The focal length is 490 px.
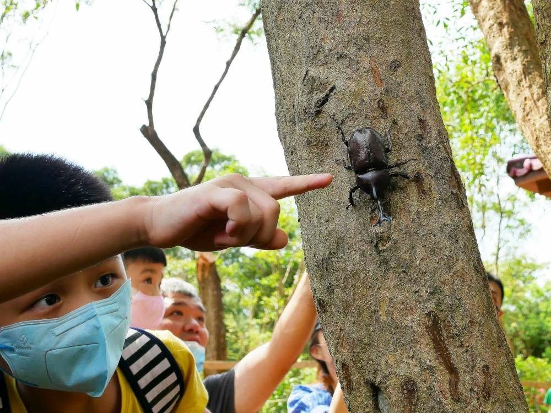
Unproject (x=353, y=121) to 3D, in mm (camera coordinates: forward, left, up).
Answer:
(1151, -184, 200)

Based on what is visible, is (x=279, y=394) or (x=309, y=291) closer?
(x=309, y=291)

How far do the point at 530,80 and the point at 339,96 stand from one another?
230 cm

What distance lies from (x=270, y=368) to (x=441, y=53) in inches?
223

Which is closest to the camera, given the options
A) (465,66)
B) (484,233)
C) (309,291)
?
(309,291)

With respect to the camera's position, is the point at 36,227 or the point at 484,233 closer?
the point at 36,227

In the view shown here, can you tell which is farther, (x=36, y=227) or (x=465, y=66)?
(x=465, y=66)

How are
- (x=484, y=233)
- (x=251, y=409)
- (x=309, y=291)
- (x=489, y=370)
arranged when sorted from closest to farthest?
(x=489, y=370)
(x=309, y=291)
(x=251, y=409)
(x=484, y=233)

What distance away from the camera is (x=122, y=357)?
1.66 m

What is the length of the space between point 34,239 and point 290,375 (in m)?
8.66

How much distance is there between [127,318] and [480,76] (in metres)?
7.53

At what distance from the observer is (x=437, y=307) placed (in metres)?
1.02

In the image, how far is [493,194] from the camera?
15.1 meters

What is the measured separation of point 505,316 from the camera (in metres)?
18.0

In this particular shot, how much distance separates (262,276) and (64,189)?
14169 millimetres

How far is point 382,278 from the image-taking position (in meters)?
1.06

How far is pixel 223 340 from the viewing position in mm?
6812

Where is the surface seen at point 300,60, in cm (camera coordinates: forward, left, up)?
(126, -6, 38)

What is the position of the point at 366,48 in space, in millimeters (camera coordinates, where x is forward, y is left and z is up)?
(1194, -223, 387)

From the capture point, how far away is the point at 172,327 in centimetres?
307

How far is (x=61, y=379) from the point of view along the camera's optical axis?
4.55ft

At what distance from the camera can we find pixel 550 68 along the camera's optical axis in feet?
4.35

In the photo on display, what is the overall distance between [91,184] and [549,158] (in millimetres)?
2355
